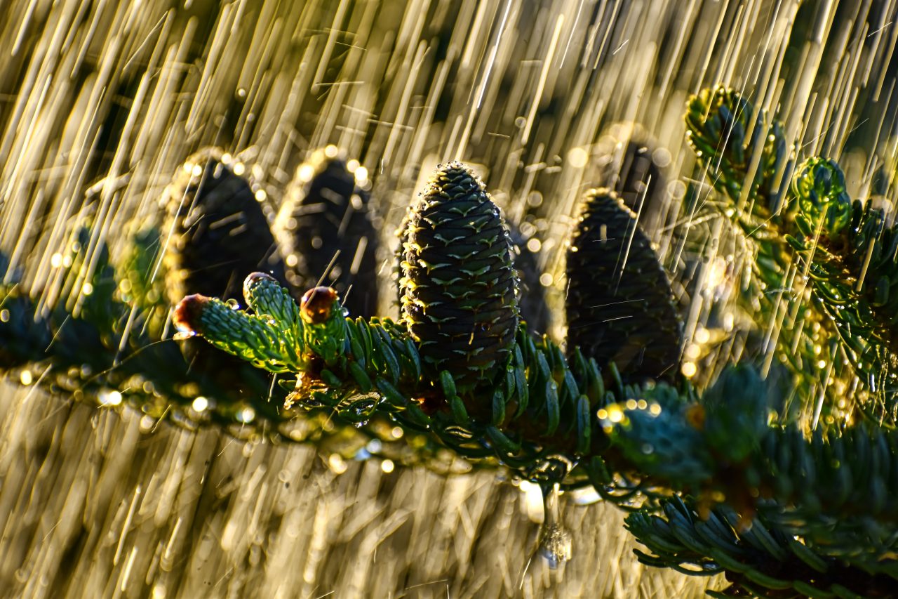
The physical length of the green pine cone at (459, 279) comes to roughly 5.8 cm.
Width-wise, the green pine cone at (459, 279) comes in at 2.9 cm.
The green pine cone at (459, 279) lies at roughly 29.4 cm from the camera.
